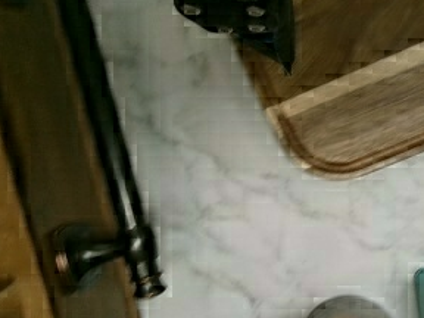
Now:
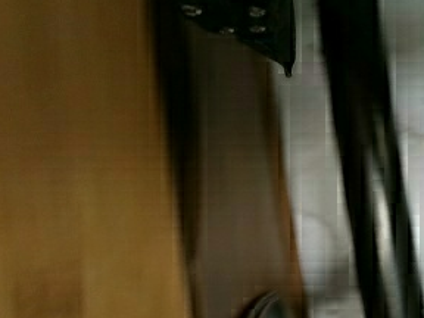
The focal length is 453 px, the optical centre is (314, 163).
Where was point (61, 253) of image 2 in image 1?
out of view
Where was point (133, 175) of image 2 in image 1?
out of view
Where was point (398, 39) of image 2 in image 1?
[160, 89]
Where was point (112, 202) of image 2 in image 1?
out of view
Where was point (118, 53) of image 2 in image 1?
out of view
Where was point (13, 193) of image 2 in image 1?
out of view
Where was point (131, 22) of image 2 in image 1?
out of view
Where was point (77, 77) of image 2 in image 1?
out of view
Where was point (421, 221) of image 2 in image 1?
[180, 187]
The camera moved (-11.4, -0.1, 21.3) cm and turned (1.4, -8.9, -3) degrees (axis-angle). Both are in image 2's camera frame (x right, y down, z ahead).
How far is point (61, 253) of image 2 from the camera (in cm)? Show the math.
Match in image 1: out of view, so can't triangulate
Depth ≈ 11.6 cm
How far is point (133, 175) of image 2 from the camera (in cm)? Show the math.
Match in image 1: out of view, so can't triangulate
Depth ≈ 11.3 cm
